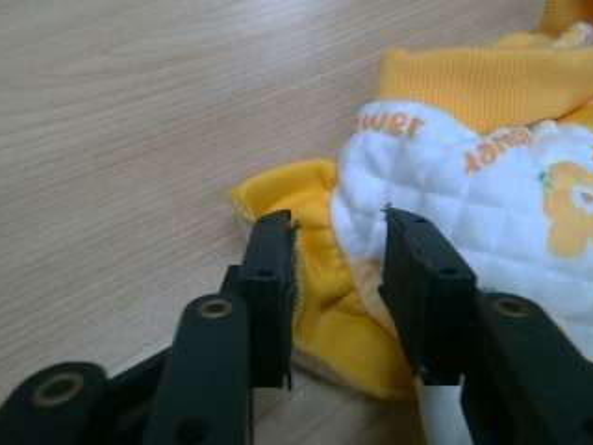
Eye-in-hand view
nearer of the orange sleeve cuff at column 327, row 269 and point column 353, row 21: orange sleeve cuff at column 327, row 269
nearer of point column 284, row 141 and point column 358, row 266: point column 358, row 266
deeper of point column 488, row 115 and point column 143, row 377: point column 488, row 115
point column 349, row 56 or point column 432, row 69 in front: point column 432, row 69
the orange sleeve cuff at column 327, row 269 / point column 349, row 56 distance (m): 0.096
